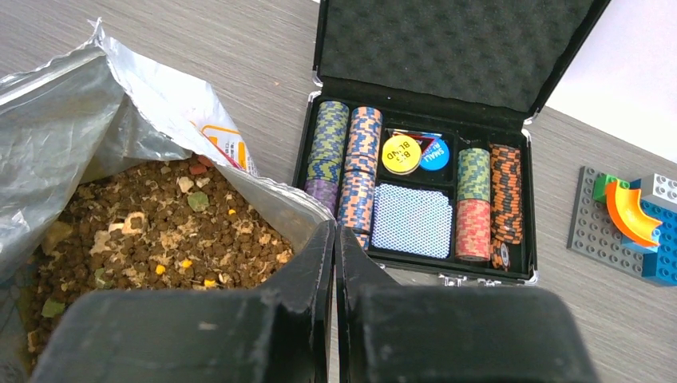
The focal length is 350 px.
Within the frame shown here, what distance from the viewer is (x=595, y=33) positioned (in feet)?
1.426

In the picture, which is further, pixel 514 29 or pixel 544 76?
pixel 544 76

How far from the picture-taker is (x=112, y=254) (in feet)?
0.846

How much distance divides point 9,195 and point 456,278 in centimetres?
39.2

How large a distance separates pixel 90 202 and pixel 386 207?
0.955ft

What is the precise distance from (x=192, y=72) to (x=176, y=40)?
6.0cm

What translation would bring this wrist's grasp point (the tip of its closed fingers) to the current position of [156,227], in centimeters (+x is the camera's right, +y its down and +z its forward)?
(-13.7, 1.0, 11.3)

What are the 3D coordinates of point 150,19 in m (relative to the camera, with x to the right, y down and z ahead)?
(-0.274, -0.250, 0.494)

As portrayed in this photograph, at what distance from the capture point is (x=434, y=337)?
0.031 m

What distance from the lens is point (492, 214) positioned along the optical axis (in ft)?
1.391

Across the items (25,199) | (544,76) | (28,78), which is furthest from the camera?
(544,76)

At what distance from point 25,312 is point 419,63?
450 mm

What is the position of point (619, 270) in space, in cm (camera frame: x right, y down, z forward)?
(36.8, 10.2, 45.0)

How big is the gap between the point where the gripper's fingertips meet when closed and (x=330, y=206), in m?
0.243

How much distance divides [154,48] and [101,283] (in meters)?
0.364

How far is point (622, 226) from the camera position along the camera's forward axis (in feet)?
1.402

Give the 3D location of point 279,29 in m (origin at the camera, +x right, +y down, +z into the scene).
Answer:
(-0.091, -0.245, 0.514)

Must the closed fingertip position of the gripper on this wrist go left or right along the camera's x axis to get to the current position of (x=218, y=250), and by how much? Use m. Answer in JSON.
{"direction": "left", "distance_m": 0.092}

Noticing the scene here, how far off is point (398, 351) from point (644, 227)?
548mm

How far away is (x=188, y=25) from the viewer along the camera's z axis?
49.8 centimetres

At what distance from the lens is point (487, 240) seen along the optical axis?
398 mm

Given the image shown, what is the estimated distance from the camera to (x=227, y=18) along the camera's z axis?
50.9 centimetres

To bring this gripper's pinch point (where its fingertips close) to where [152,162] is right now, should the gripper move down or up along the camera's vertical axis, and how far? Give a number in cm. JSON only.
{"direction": "up", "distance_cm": 4.1}

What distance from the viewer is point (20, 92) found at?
7.18 inches

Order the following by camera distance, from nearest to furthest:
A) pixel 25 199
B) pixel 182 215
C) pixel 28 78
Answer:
pixel 28 78, pixel 25 199, pixel 182 215

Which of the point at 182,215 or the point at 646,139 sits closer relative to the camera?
the point at 182,215

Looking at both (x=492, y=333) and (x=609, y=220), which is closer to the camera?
(x=492, y=333)
